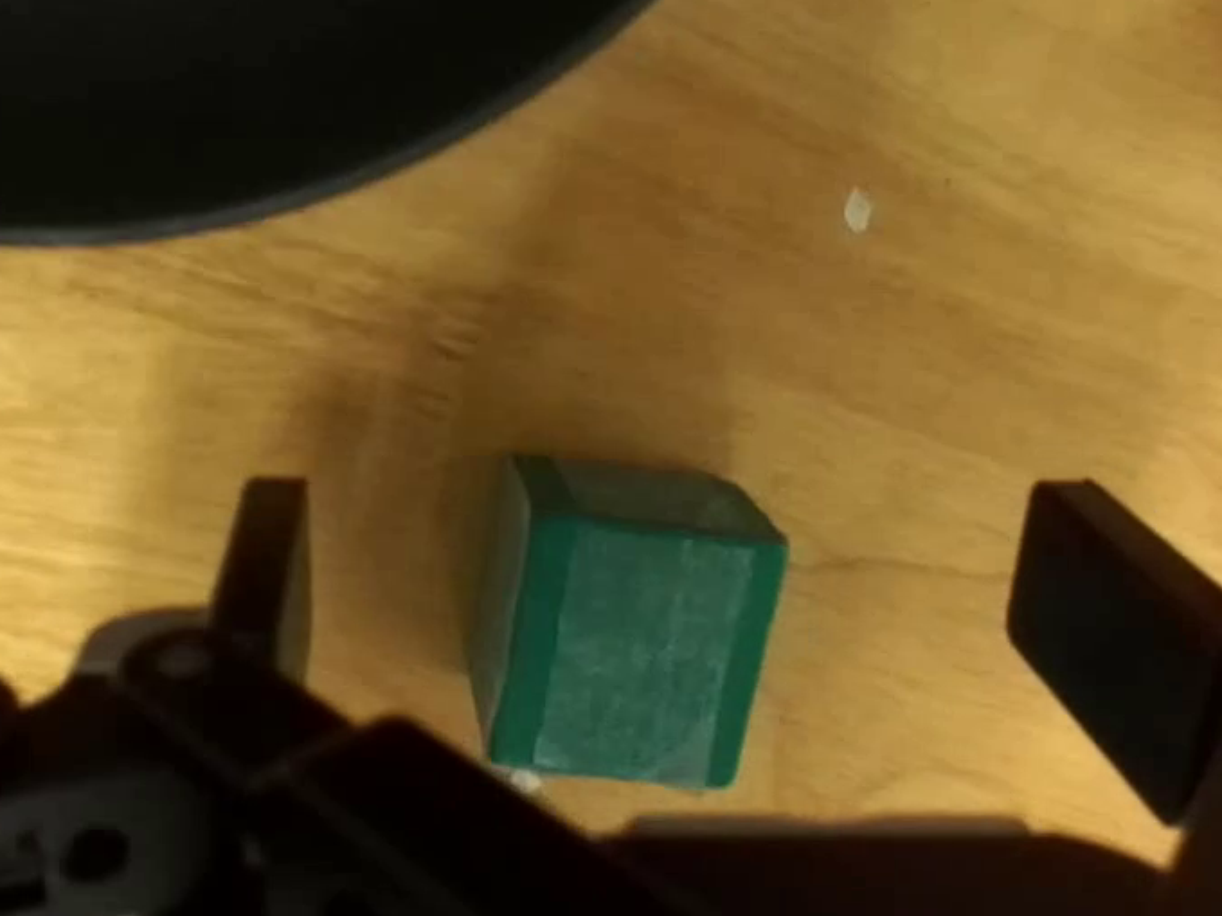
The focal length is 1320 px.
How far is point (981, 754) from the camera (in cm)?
22.7
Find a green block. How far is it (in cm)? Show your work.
Position in the image: (643, 646)
Opposite edges: (589, 779), (656, 465)
Apparent span = √((656 − 589)² + (779 − 465)²) = 321 px
Physical span ≈ 4.8 cm
Depth = focal length × physical span ÷ apparent span = 1320 × 4.8 ÷ 321 = 19.7 cm
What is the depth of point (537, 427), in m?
0.205
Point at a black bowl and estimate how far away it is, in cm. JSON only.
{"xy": [38, 105], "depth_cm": 15.1}
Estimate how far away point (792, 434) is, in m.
0.208
